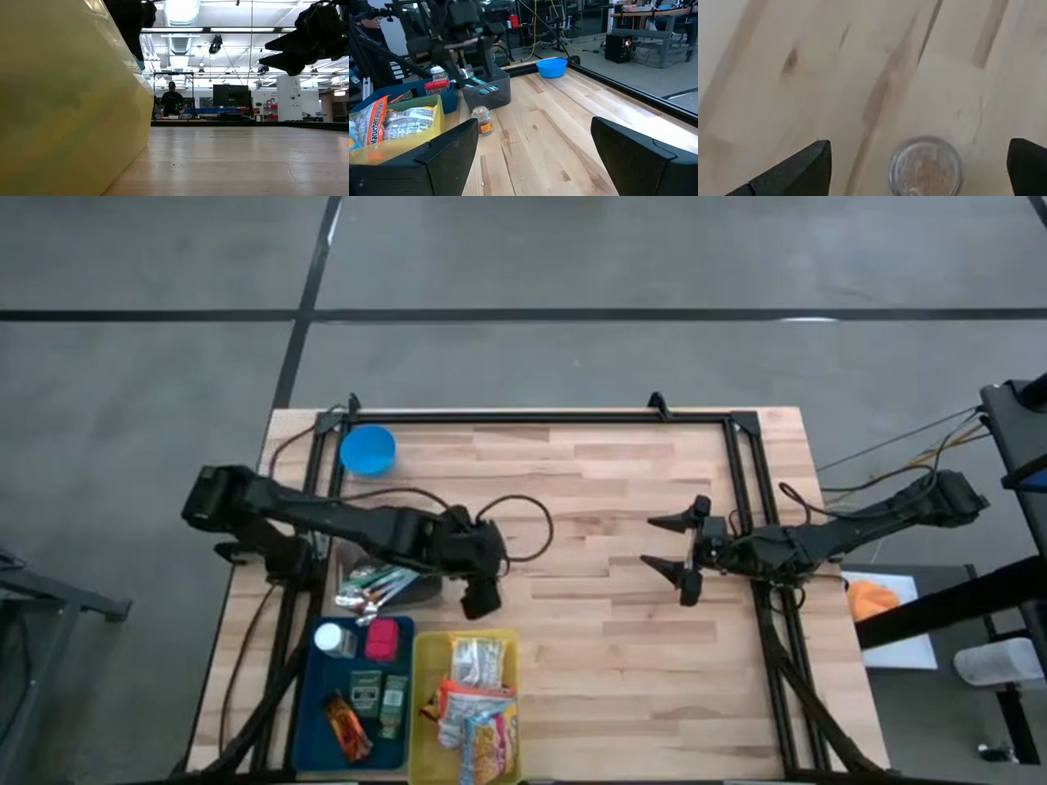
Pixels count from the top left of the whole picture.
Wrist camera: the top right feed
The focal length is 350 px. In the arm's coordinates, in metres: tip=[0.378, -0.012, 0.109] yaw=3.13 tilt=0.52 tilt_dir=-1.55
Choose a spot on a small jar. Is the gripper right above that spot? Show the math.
Small jar: at (926, 174)
Where the gripper would land: (911, 152)
Offset right in the image ≈ 0.007 m
Offset up in the image ≈ -0.011 m
Image right, in the arm's axes = (cos(yaw), sin(yaw)) = (cos(3.13), sin(3.13)) = (-1.000, 0.012)
Image up, in the arm's axes = (-sin(yaw), cos(yaw)) = (-0.012, -1.000)
Move = offset right · image right + offset up · image up = 0.007 · (-1.000, 0.012) + (-0.011) · (-0.012, -1.000) = (-0.007, 0.011) m
Target = tip + move = (0.378, -0.012) + (-0.007, 0.011) = (0.371, -0.001) m
Length of the move = √((-0.007)² + 0.011²) = 0.013 m
Lined up (within 0.02 m)? 0.013 < 0.02, so yes
